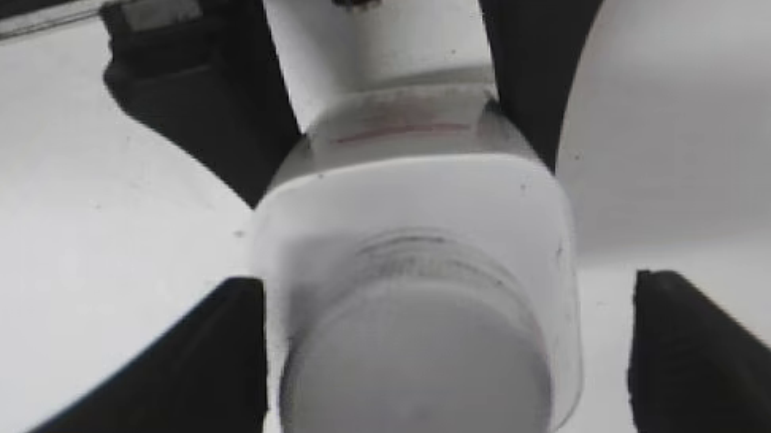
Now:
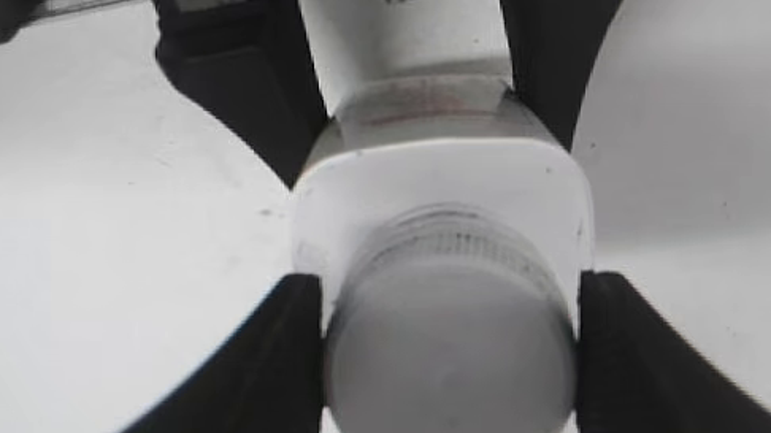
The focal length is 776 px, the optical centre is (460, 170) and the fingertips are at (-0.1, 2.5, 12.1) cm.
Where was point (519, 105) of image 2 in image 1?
[499, 117]
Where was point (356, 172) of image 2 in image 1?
[316, 195]
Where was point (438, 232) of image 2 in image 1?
[402, 258]
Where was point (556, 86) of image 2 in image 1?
[535, 95]
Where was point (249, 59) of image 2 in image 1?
[202, 78]
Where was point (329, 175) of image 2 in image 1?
[288, 199]
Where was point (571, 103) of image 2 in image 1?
[554, 113]
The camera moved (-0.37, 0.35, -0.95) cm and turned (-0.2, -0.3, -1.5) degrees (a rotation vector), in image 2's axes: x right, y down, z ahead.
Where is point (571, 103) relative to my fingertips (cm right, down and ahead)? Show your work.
In image 1: (554, 113)
Lens distortion: small
Corrected for the turn = (554, 113) rotated by (0.2, 0.3, 1.5) degrees = (560, 113)
Parallax in x = 560 - 571 = -11 px
Pixels from centre = 560 - 460 = 100 px
Depth = (focal length × move right - pixels from centre × move ahead) / parallax = (776 × (-0.37) - 100 × (-0.95)) / (-11) = (-287.12 - (-95)) / (-11) = -192.12 / (-11) = 17.5 cm
Right of the camera = (x - centre x) × depth / focal length = (571 - 460) × 17.5 / 776 = 2.5 cm
Down from the camera = (y - centre y) × depth / focal length = (103 - 170) × 17.5 / 776 = -1.5 cm
From the fingertips = (right, down, depth) - fingertips = (2.5, -1.5, 17.5) - (-0.1, 2.5, 12.1) = (2.6, -4.0, 5.4) cm
Would closing now pinch that exact spot? no
